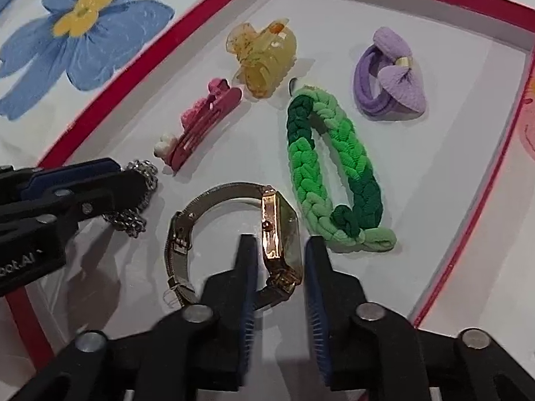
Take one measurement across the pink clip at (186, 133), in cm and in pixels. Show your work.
Actual span ≈ 5.6 cm
Endpoints: (162, 160), (230, 86)
Span in pixels = sqrt((230 - 162)^2 + (160 - 86)^2) = 100 px
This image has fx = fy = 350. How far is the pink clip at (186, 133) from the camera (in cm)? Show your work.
Depth = focal length * actual span / span in pixels = 350 * 5.6 / 100 = 19.6 cm
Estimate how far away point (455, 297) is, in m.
0.114
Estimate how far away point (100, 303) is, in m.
0.152
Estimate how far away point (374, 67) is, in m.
0.178
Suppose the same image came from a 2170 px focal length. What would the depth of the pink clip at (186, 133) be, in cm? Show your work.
Depth = focal length * actual span / span in pixels = 2170 * 5.6 / 100 = 121.5 cm
